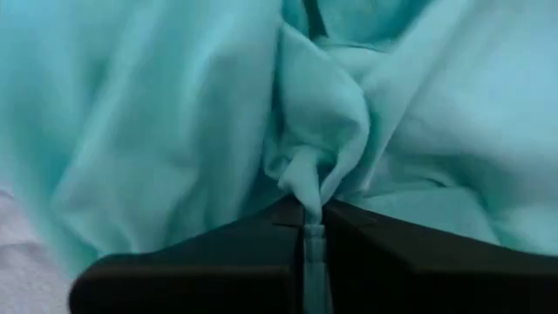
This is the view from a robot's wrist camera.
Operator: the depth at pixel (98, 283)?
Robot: around 3.6 centimeters
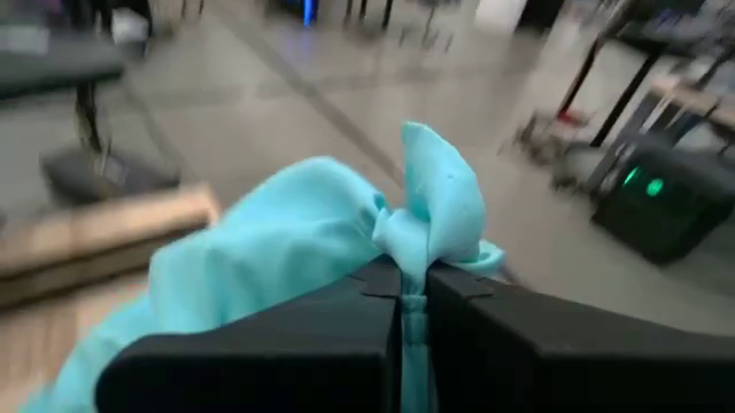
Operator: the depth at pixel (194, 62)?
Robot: around 318.3 centimeters
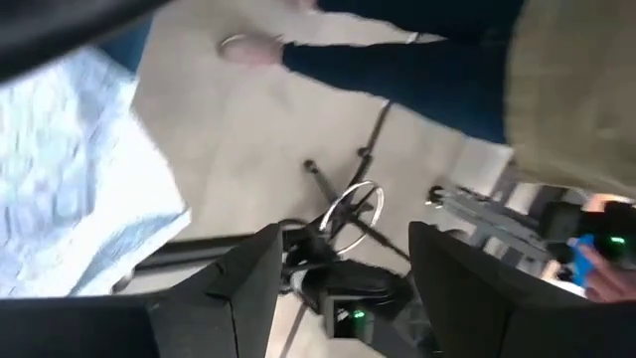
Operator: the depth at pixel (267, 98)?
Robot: around 127.9 centimeters
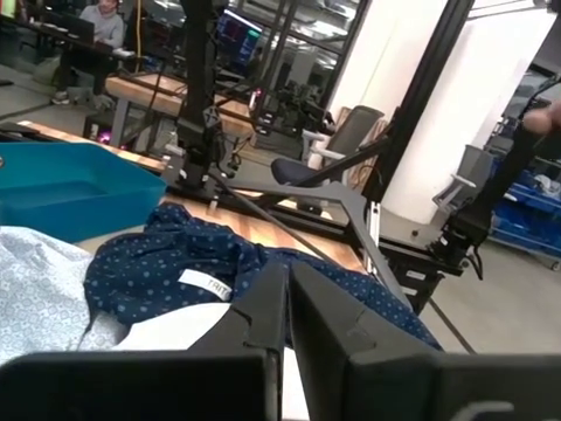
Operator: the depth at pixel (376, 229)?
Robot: around 76.6 centimeters
